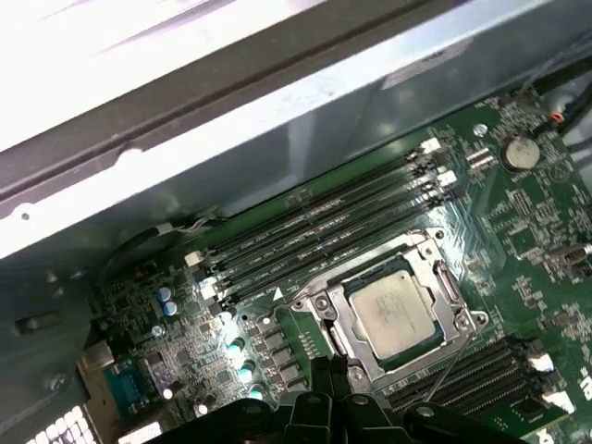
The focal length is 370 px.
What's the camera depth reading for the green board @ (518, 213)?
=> 22.1 centimetres
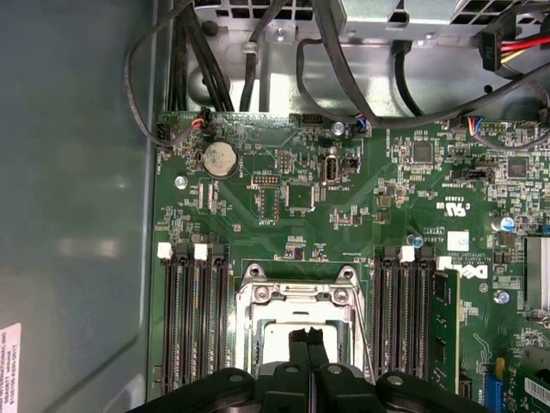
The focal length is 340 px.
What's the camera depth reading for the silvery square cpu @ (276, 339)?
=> 19.4 centimetres
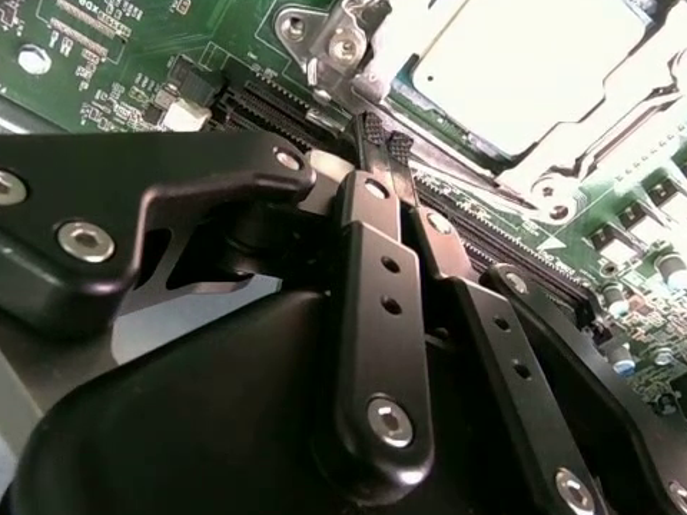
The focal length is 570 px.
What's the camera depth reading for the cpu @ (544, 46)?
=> 13.5 centimetres
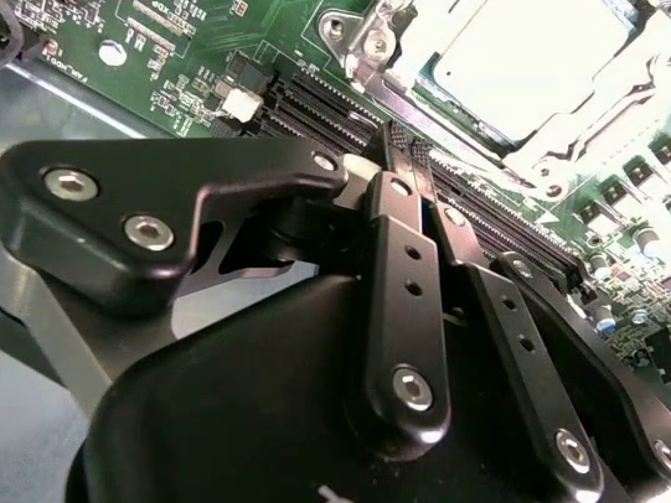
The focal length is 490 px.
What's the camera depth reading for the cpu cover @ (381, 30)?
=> 13.9 centimetres
